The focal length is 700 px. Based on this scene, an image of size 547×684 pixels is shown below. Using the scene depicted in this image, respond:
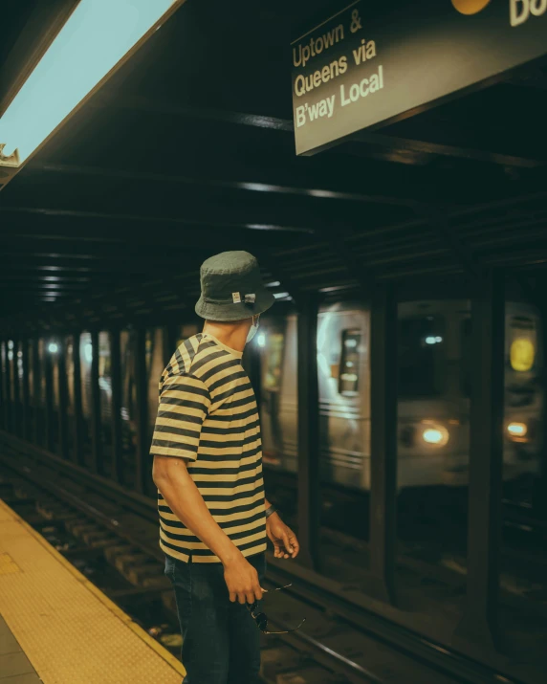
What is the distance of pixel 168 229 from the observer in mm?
6453

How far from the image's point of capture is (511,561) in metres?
7.43

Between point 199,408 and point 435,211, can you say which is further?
point 435,211

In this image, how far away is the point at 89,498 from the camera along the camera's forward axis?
1137 centimetres

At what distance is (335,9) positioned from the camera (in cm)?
247

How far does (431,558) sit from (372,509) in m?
2.12

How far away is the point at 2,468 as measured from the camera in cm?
1518

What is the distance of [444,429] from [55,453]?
9340 millimetres

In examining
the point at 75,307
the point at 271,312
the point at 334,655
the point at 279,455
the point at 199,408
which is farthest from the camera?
the point at 75,307

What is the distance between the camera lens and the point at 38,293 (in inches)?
460

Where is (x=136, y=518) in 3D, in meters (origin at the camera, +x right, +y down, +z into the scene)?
(-1.94, 2.49, 9.86)

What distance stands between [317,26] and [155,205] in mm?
3045

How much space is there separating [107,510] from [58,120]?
8464mm

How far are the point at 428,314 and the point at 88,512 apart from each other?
5830mm

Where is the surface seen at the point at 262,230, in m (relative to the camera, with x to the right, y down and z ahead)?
(-0.10, -1.05, 6.53)

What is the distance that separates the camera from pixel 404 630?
17.7 feet

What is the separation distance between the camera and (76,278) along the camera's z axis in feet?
31.9

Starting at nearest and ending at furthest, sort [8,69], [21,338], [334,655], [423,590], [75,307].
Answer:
[8,69], [334,655], [423,590], [75,307], [21,338]

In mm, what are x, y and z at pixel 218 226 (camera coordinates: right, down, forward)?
(-501, -1054, 6355)

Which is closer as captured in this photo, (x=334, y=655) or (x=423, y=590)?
(x=334, y=655)

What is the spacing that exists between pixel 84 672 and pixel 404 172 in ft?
11.8

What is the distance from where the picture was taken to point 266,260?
21.9 ft

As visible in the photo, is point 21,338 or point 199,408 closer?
point 199,408
